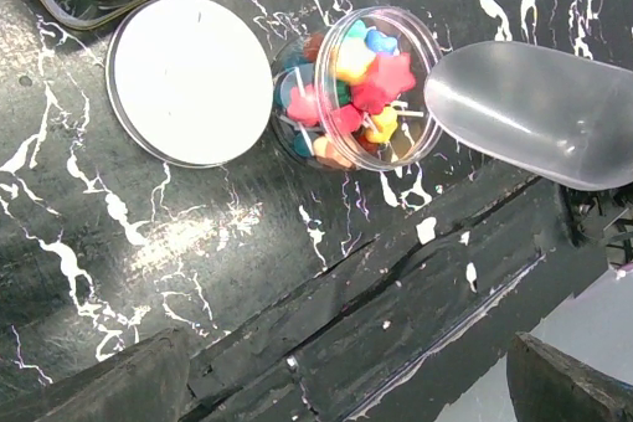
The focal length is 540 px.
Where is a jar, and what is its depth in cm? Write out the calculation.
Pixel: (354, 122)
Opposite edges: (355, 11), (355, 168)
Apparent size = 168 - 11 = 157 px
Real size ≈ 7.8 cm
Distance = focal length * real size / apparent size = 540 * 7.8 / 157 = 26.8 cm
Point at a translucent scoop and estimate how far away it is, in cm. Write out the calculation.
Pixel: (562, 114)
Opposite edges: (537, 173), (569, 55)
Apparent size = sqrt((569 - 537)^2 + (173 - 55)^2) = 122 px
Real size ≈ 5.9 cm
Distance = focal length * real size / apparent size = 540 * 5.9 / 122 = 26.1 cm
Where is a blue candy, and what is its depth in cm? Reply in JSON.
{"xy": [380, 41], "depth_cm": 28.7}
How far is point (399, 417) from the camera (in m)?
0.396
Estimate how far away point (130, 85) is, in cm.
25.2
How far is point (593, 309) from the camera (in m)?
0.540
